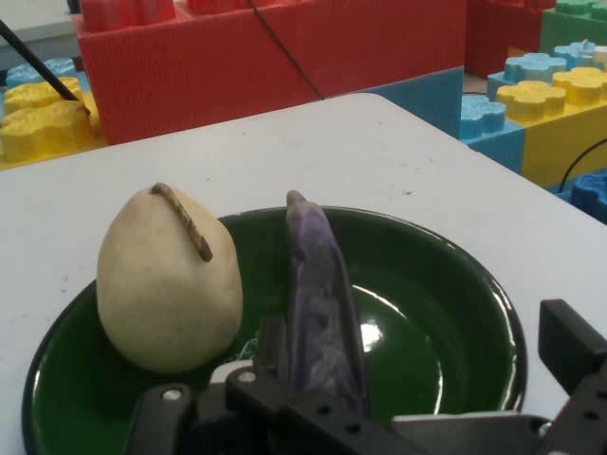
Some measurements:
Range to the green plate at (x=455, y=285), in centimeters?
29.7 centimeters
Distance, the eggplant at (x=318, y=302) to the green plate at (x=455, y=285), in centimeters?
7.7 centimeters
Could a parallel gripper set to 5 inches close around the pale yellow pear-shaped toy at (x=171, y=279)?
yes
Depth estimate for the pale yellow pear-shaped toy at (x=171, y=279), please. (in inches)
9.8 inches
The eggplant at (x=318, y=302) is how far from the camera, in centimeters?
26.9 centimeters
